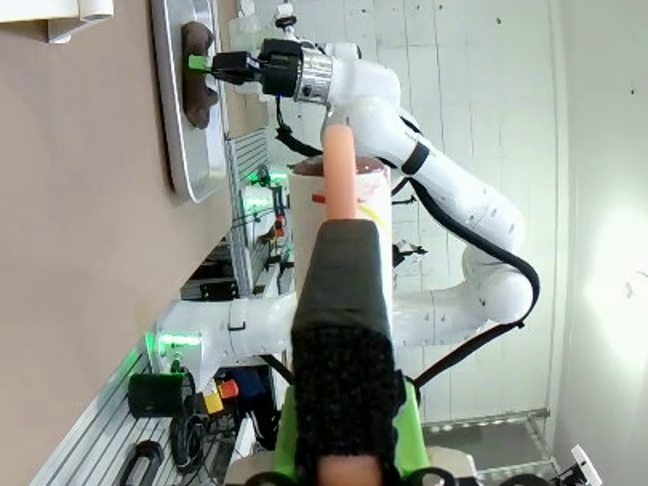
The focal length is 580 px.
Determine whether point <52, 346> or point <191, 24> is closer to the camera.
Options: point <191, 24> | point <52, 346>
point <52, 346>
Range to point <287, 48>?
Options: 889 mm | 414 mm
889 mm
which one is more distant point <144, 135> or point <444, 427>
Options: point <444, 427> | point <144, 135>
point <444, 427>
